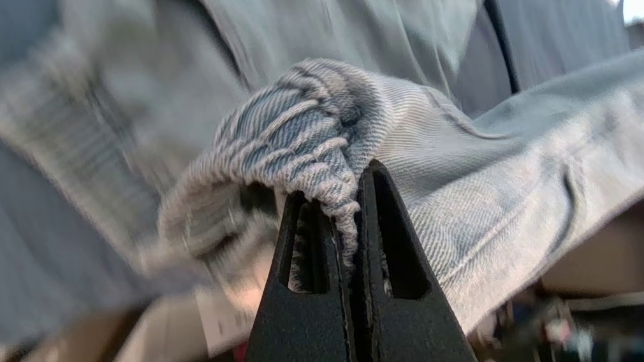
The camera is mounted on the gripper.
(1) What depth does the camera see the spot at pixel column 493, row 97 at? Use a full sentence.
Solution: The picture puts the spot at pixel column 493, row 97 at a depth of 51.8 centimeters.
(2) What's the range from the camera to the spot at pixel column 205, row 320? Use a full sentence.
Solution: The camera sees the spot at pixel column 205, row 320 at a depth of 51.9 centimeters.
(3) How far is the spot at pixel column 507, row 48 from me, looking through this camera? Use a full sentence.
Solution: Looking through the camera, the spot at pixel column 507, row 48 is about 53.5 centimeters away.
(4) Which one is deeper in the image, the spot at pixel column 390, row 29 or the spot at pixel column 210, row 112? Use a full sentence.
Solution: Seen from the camera, of the spot at pixel column 210, row 112 and the spot at pixel column 390, row 29 the further one is the spot at pixel column 390, row 29.
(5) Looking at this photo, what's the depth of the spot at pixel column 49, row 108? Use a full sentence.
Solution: From the viewpoint of this photo, the spot at pixel column 49, row 108 is 20.7 centimeters away.
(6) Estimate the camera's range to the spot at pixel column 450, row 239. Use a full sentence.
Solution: From the lens, the spot at pixel column 450, row 239 is about 14.5 centimeters away.
